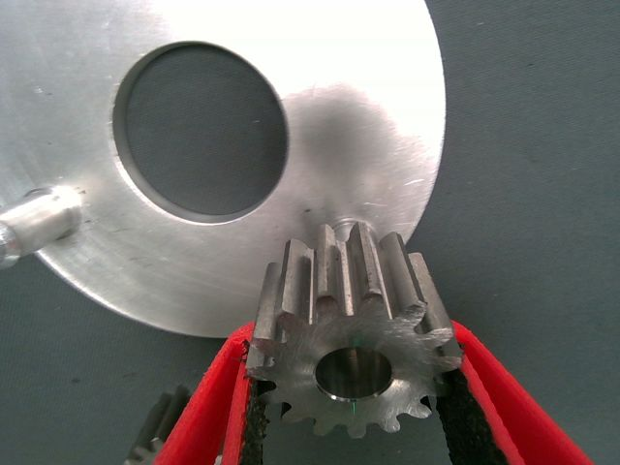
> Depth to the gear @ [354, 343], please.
72 mm
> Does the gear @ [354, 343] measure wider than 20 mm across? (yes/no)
yes
